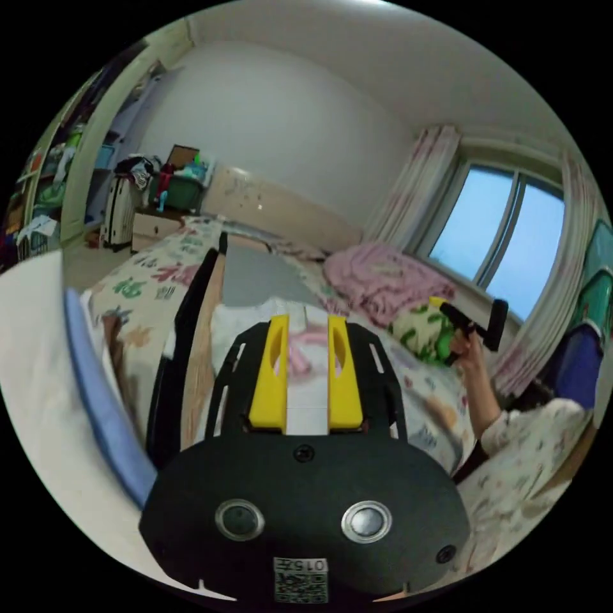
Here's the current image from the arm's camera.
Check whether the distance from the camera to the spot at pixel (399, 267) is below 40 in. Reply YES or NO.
NO
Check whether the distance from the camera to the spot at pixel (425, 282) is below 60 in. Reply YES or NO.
YES
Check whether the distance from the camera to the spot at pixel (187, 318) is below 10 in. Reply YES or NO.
NO
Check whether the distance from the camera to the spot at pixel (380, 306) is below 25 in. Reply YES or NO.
NO
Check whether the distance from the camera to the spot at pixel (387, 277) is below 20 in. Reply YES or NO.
NO
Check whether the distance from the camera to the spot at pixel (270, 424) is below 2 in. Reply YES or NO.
NO
